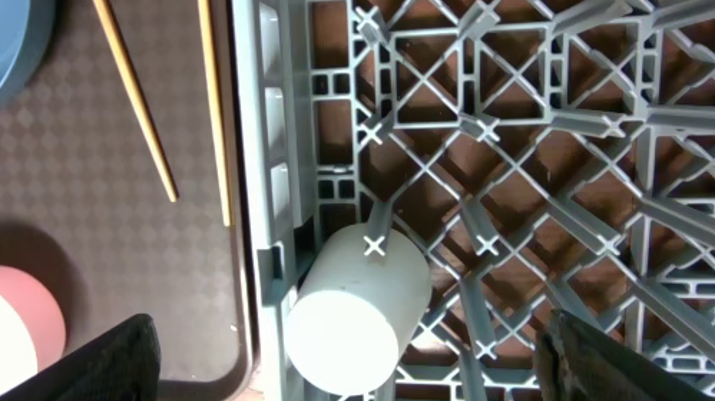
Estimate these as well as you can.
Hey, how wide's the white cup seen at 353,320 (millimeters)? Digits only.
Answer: 62
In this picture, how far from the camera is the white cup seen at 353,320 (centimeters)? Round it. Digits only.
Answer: 23
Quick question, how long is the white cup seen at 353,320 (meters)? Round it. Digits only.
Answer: 0.09
